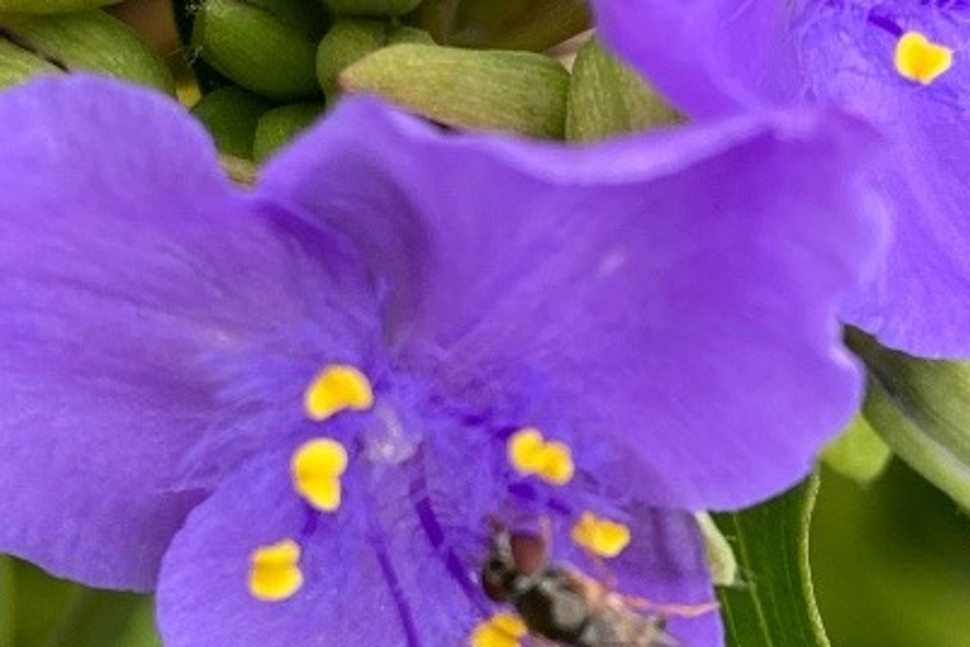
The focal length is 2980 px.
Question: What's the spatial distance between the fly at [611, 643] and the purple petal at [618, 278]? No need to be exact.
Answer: Approximately 10 mm

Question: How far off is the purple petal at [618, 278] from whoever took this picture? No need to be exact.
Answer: Approximately 73 mm

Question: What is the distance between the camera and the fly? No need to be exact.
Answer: Approximately 77 mm

